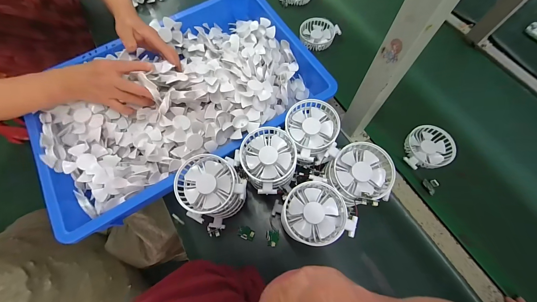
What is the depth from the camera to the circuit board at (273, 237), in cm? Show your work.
Opposite edges: (272, 229), (272, 247)
Physical span across the view ≈ 3.4 cm
Span in pixels = 247 - 229 = 18 px
Focal length ≈ 230 px
Distance from the camera = focal length · physical span / span in pixels = 230 · 3.4 / 18 = 43.4 cm
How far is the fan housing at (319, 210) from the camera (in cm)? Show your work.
Opposite edges: (280, 217), (357, 217)
Physical span across the view ≈ 11.5 cm
Span in pixels = 357 - 280 = 77 px
Distance from the camera = focal length · physical span / span in pixels = 230 · 11.5 / 77 = 34.4 cm
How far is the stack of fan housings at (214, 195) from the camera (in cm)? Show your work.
Opposite edges: (181, 165), (236, 213)
Physical span across the view ≈ 12.8 cm
Span in pixels = √((236 - 181)² + (213 - 165)²) = 73 px
Distance from the camera = focal length · physical span / span in pixels = 230 · 12.8 / 73 = 40.3 cm
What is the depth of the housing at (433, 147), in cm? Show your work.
Opposite edges: (403, 147), (456, 147)
Physical span across the view ≈ 10.9 cm
Span in pixels = 456 - 403 = 53 px
Distance from the camera = focal length · physical span / span in pixels = 230 · 10.9 / 53 = 47.3 cm
